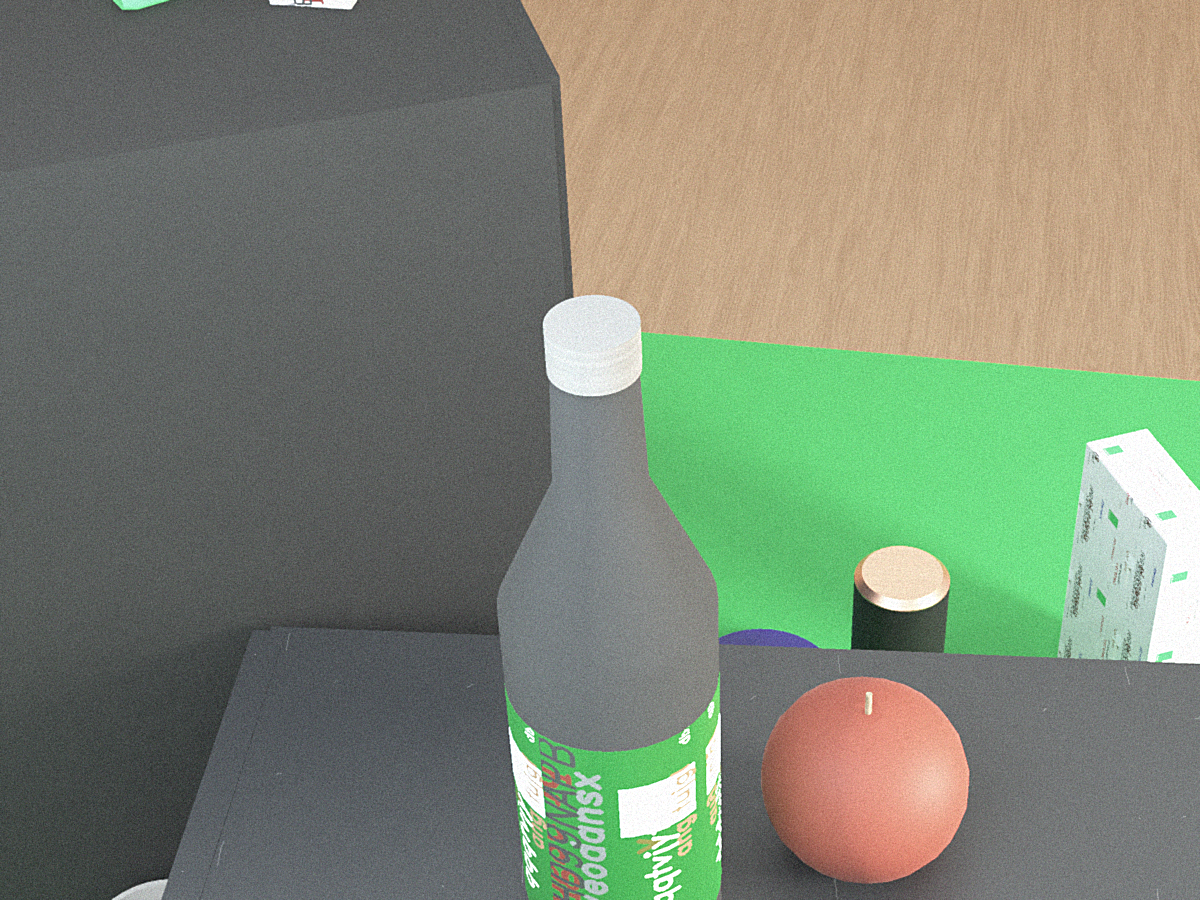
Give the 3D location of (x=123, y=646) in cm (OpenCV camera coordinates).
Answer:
(-22.6, 9.3, 94.8)

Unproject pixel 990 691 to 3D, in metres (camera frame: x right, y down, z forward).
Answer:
(0.176, 0.109, 0.900)

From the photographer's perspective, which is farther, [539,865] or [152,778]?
[152,778]

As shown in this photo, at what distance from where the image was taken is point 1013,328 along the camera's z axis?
10.316 feet

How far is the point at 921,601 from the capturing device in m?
1.098

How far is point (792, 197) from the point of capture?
11.409ft

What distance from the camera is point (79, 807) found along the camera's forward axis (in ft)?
3.294

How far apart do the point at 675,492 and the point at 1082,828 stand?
1.922 feet

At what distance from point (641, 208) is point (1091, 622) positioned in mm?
2356

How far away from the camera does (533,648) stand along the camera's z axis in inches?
26.12

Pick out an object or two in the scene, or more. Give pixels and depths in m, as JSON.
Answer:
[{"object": "box", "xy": [1133, 557], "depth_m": 1.111}]

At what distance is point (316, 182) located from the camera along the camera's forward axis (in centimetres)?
82.5

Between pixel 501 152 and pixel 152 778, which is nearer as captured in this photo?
pixel 501 152

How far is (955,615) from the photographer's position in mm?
1280

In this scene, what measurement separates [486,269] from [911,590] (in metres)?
0.357

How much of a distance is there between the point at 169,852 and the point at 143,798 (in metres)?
0.044

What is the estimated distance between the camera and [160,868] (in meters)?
1.045

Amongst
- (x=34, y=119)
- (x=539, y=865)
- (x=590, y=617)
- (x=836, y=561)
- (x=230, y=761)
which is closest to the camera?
(x=590, y=617)
